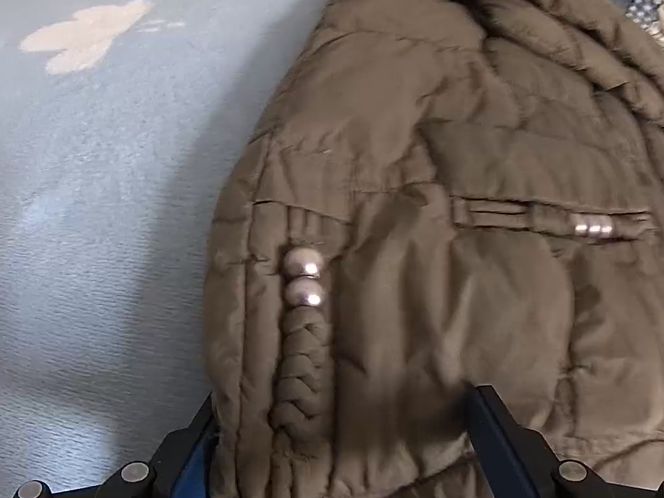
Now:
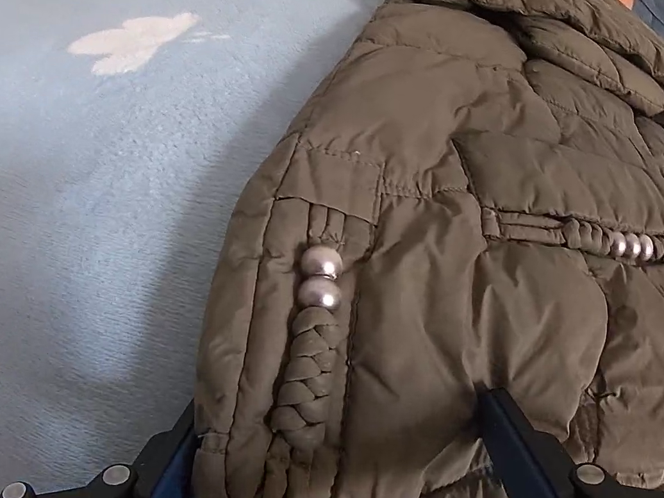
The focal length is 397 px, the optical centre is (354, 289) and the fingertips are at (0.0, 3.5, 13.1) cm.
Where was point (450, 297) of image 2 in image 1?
[424, 286]
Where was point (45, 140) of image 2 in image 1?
[7, 147]
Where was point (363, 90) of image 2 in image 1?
[329, 86]
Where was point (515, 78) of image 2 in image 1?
[475, 60]
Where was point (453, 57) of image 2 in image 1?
[414, 42]
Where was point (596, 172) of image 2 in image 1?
[555, 156]
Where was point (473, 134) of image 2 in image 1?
[436, 124]
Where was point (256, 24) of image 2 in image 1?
[212, 8]
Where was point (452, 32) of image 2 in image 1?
[412, 14]
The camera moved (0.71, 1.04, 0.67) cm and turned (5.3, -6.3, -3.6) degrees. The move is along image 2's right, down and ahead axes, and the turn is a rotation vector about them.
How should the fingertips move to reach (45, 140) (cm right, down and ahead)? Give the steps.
Match in image 1: (7, 147)
Lens distortion: too large to triangulate
Depth ≈ 14.7 cm
Right of the camera ≈ -16.0 cm
Down from the camera ≈ -7.7 cm
Offset = (right, down, depth) − fingertips = (-16.0, -7.7, 14.7) − (0.0, 3.5, 13.1) = (-16.0, -11.2, 1.6) cm
Is that point where the fingertips would close? no
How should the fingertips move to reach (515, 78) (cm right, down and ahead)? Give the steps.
Match in image 1: (475, 60)
Lens distortion: large, but it has little effect on this depth
With the camera's turn undone = (475, 60) rotated by (-5.3, 6.3, 3.6) degrees = (531, 108)
Disparity in y = 108 − 78 = 30 px
Pixels from centre = 108 − 289 = -181 px
Depth = (focal length × move down − pixels from centre × move ahead) ÷ disparity = (397 × 1.04 − (-181) × 0.67) ÷ 30 = (412.88 − (-121.27)) ÷ 30 = 534.15 ÷ 30 = 17.8 cm
Right of the camera ≈ 8.6 cm
Down from the camera ≈ -11.3 cm
Offset = (right, down, depth) − fingertips = (8.6, -11.3, 17.8) − (0.0, 3.5, 13.1) = (8.6, -14.8, 4.7) cm
Is that point where the fingertips would close? no
